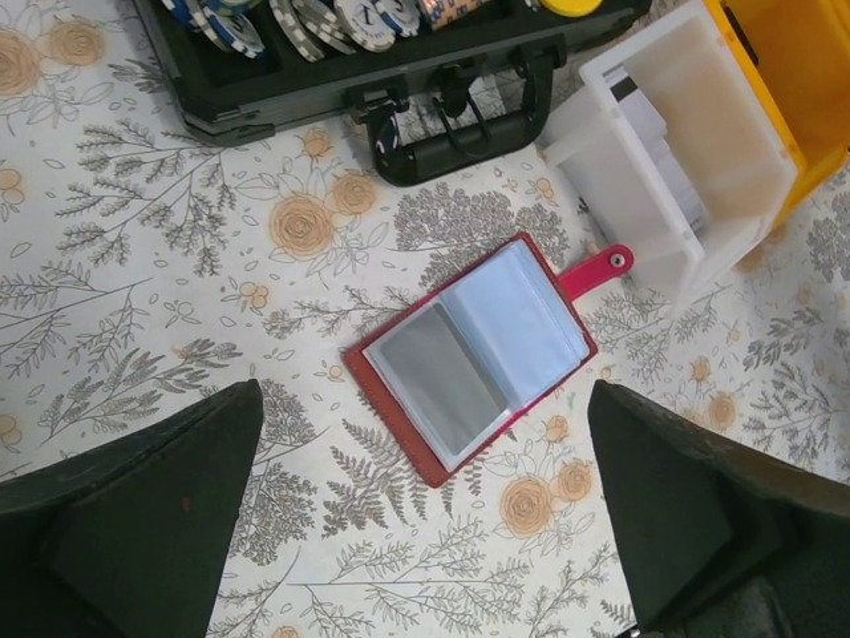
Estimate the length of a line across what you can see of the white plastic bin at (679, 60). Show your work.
True size: about 13.7 cm
Edges: (595, 215), (755, 96)
Size in pixels = sqrt((755 - 595)^2 + (215 - 96)^2) = 199 px
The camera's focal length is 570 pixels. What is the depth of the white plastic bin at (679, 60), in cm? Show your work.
Distance = focal length * true size / size in pixels = 570 * 13.7 / 199 = 39.2 cm
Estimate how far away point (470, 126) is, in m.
0.37
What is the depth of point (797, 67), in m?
0.47
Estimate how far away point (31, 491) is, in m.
0.08
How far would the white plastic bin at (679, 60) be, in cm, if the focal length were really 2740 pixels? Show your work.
Distance = focal length * true size / size in pixels = 2740 * 13.7 / 199 = 188.6 cm
